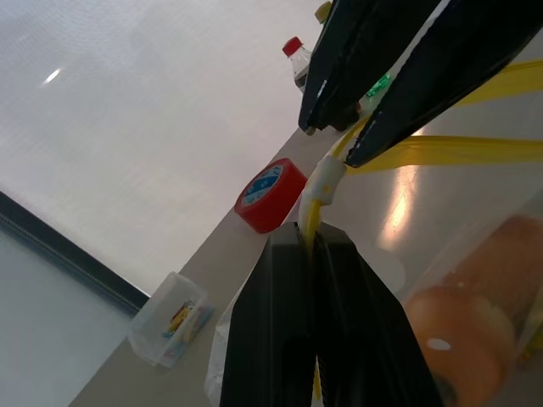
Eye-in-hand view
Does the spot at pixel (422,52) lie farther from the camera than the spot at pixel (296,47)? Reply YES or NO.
NO
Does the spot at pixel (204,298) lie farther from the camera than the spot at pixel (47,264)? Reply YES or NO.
NO
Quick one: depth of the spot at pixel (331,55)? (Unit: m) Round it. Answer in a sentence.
The picture puts the spot at pixel (331,55) at a depth of 0.08 m.
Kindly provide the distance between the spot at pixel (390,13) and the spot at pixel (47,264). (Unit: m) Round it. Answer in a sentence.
Measured point to point, the spot at pixel (390,13) and the spot at pixel (47,264) are 0.90 m apart.
